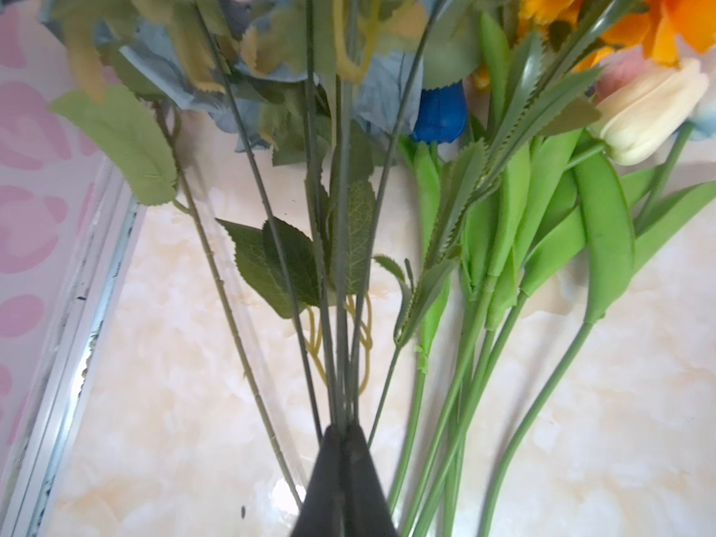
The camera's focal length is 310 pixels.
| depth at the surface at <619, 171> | 193 mm |
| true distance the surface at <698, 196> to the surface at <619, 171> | 37 mm |
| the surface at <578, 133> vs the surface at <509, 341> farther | The surface at <509, 341> |
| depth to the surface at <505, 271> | 174 mm |
